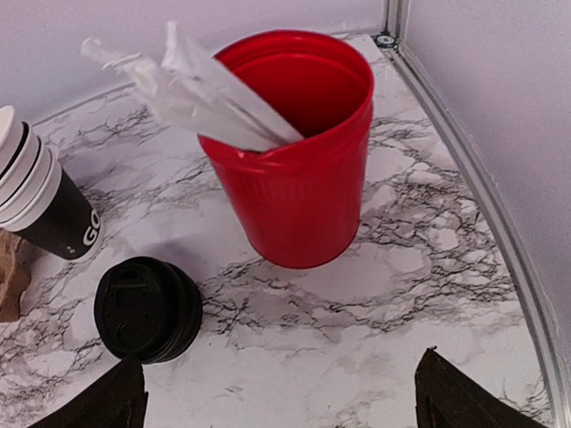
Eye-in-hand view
**Question:** Tell which is farther away: the point at (467, 61) or the point at (356, 263).
**Answer:** the point at (467, 61)

**Question:** How far from the camera would you say the point at (170, 365) is (mm)?
**Answer:** 239 millimetres

**Question:** how far is the point at (404, 91) from the point at (309, 287) in real life
Use mm.
**Answer:** 269 millimetres

**Question:** How far do you reckon the point at (356, 263) is from the point at (132, 59) (mm)?
**Answer:** 230 millimetres

